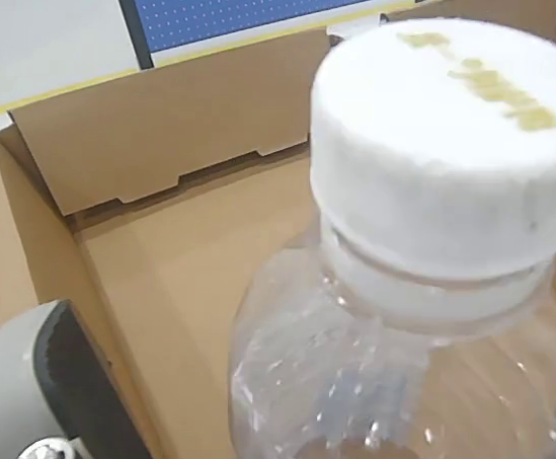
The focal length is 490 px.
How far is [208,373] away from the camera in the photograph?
9.17 inches

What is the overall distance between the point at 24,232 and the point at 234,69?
0.548 feet

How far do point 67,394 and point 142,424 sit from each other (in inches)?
4.77

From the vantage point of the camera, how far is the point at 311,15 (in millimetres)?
2491

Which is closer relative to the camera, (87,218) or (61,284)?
(61,284)

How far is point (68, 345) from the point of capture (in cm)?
10.7

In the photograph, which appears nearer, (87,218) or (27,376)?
(27,376)

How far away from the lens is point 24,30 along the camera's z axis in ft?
6.68

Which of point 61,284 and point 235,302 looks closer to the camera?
point 61,284

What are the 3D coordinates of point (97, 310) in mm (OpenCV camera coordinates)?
(-93, 42, 256)

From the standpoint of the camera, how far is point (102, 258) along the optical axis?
0.976ft

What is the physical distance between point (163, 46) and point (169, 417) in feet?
7.53

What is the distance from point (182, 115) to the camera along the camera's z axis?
322mm

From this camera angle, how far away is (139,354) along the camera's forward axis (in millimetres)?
245

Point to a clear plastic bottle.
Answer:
(400, 400)

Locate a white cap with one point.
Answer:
(464, 159)

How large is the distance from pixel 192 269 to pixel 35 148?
0.363 ft

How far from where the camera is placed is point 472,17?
0.41 meters

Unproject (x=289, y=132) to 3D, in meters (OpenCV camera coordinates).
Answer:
(0.008, -0.067, 0.354)
